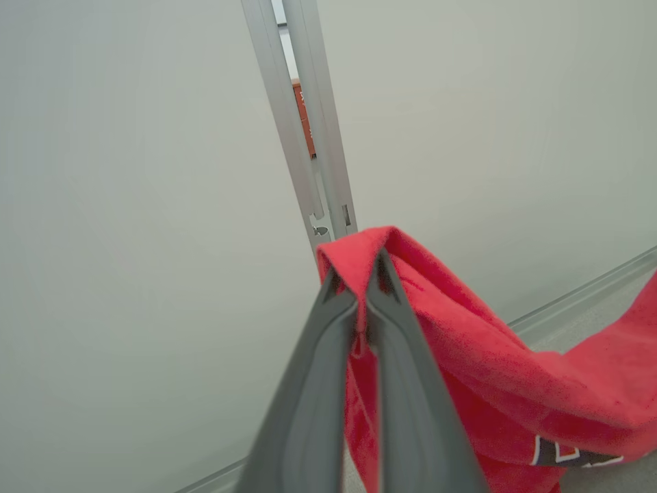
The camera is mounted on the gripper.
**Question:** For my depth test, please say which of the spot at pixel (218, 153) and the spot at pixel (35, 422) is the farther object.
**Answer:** the spot at pixel (35, 422)

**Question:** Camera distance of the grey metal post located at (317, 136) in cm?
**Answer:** 42.1 centimetres

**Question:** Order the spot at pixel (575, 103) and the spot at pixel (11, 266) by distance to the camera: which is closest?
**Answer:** the spot at pixel (11, 266)

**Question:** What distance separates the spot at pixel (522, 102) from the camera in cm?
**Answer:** 47.4 centimetres

